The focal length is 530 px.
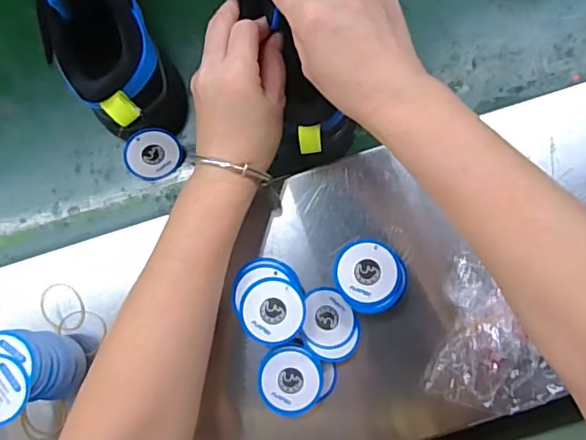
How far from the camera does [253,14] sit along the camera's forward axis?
39.0 centimetres

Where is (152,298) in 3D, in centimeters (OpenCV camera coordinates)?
(-9.5, 5.3, 35.8)

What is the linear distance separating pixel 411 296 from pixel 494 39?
0.262m

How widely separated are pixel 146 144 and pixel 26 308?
171mm

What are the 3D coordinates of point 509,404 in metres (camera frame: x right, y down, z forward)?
(0.168, 0.143, 0.411)

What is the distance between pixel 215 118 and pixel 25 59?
0.255 m

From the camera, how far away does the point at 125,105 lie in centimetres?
40.1

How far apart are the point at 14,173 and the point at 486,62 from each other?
1.454ft

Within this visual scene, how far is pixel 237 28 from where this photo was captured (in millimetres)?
364

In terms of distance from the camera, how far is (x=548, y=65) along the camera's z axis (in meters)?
0.477

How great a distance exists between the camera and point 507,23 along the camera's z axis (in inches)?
18.98

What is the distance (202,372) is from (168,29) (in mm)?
315

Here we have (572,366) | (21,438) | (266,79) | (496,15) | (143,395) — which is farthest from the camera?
(496,15)

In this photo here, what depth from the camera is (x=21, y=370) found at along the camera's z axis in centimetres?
37.4

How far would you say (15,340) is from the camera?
1.247 ft

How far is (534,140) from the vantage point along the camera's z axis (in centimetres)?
45.0

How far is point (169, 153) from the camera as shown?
18.63 inches

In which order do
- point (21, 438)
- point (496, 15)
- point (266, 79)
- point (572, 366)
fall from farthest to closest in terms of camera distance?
point (496, 15), point (21, 438), point (266, 79), point (572, 366)

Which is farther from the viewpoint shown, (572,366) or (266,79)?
(266,79)

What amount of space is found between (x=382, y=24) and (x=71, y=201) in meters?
0.321

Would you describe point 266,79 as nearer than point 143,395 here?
No

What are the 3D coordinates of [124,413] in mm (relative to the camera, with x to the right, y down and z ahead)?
(-105, 120, 329)

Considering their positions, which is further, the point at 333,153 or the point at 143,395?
the point at 333,153
